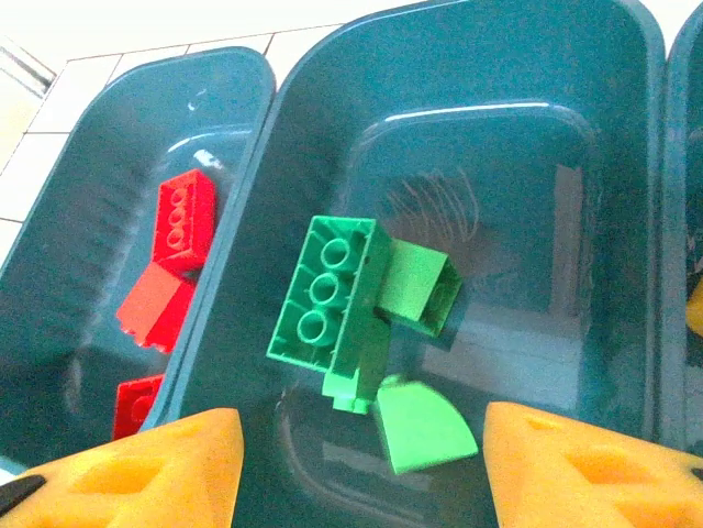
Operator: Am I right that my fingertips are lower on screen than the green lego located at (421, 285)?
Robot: Yes.
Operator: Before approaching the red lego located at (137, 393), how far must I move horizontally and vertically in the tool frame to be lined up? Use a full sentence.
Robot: To center the red lego located at (137, 393) on the tool axis, the gripper moves 11.6 cm left and 9.0 cm down.
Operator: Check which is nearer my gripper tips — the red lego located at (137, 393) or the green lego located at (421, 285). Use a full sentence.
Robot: When the red lego located at (137, 393) and the green lego located at (421, 285) are compared by distance to the fingertips, the closer is the green lego.
